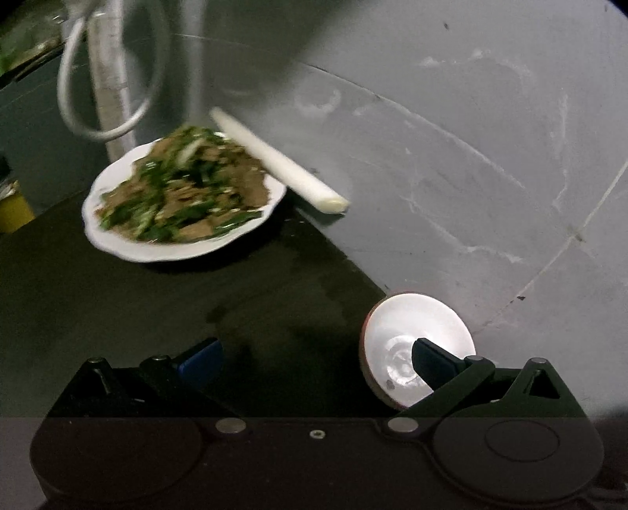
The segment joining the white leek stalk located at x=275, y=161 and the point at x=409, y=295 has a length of 16.4 cm.
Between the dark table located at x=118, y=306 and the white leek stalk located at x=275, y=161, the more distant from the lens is the white leek stalk.
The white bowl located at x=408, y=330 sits 19.2 cm from the camera.
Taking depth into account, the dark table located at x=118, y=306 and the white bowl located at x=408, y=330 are 22.6 cm apart.
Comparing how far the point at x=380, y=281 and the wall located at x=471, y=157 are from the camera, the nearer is the wall located at x=471, y=157.
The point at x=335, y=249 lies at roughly 27.2 cm from the camera.
